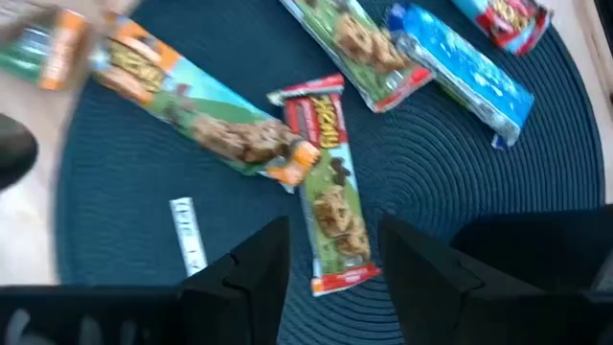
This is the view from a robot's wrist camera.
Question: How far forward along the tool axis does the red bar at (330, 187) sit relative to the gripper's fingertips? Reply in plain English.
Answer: 6.7 centimeters from the fingertips.

